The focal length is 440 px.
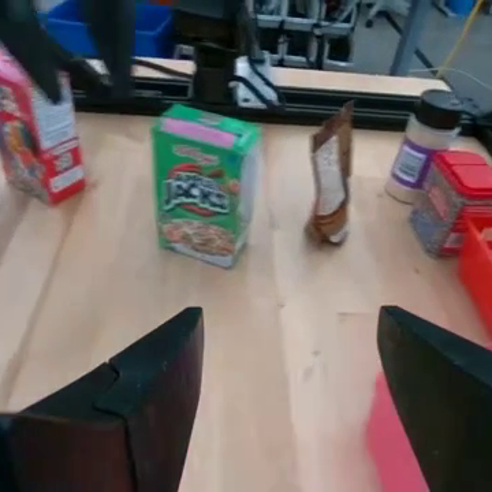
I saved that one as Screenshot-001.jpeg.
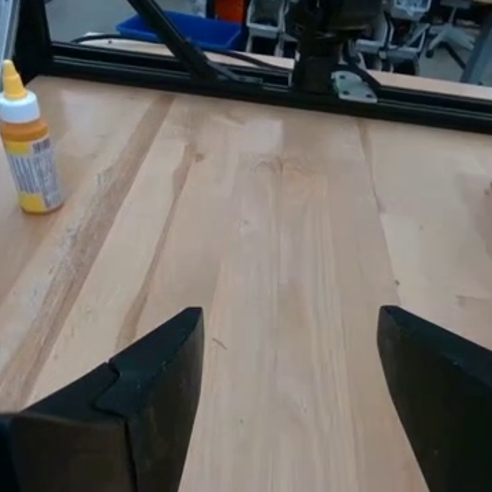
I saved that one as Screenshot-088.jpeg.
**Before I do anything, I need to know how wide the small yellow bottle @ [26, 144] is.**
3 cm

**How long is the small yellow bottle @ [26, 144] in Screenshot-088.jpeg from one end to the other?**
12 cm

